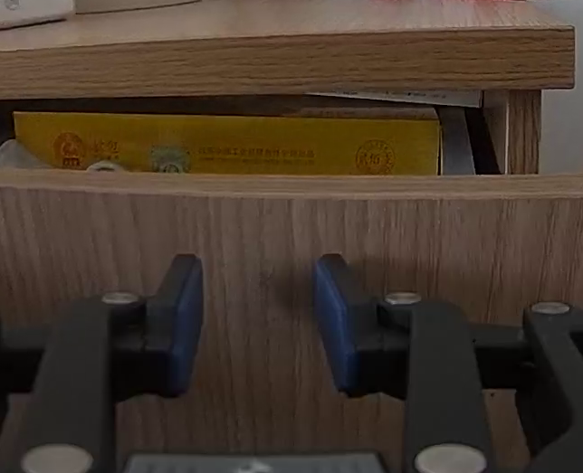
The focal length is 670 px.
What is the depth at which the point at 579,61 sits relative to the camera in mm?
683

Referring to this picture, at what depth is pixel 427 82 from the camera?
0.259 meters

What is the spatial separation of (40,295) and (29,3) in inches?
11.56

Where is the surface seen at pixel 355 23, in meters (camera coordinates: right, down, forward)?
(0.028, -0.089, 0.273)

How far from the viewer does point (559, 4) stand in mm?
661

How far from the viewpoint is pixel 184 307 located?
0.383 ft

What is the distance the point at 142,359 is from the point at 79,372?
0.061ft

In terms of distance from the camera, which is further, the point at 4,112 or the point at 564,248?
the point at 4,112

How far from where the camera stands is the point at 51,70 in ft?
0.951

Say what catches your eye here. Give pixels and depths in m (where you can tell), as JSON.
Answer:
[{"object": "yellow box", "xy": [227, 142]}, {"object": "bedside table", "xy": [209, 56], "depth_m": 0.271}]

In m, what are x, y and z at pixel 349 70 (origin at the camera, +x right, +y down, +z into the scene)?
(0.024, -0.066, 0.263)

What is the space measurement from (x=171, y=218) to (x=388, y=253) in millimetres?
55

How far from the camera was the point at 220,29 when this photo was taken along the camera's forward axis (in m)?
0.287

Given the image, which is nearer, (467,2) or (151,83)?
(151,83)

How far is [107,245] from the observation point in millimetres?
175

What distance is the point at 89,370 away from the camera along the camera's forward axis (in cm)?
8.2

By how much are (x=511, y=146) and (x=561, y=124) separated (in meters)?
0.491

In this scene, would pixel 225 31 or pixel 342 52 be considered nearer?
pixel 342 52
